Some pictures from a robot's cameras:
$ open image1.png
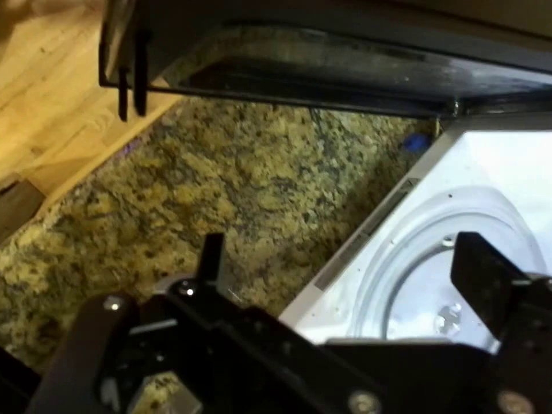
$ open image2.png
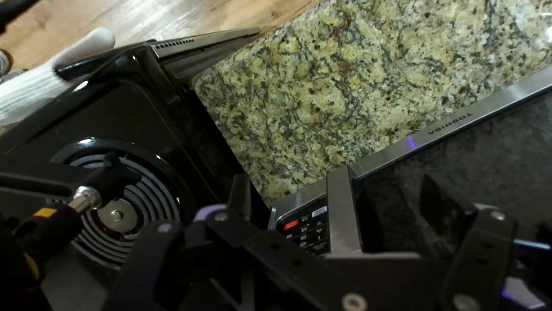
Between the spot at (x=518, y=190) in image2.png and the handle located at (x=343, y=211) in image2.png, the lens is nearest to the handle located at (x=343, y=211) in image2.png.
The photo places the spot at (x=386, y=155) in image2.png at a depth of 39.0 centimeters.
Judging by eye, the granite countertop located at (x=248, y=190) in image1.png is 43.2 centimeters from the camera.
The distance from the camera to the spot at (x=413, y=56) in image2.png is 39.1 centimeters.
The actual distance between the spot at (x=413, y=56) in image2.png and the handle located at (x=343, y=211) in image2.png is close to 23.5 centimeters.
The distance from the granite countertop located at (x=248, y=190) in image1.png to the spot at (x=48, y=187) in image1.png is 90.4 centimeters.
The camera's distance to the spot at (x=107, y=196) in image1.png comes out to 37.6 centimeters.
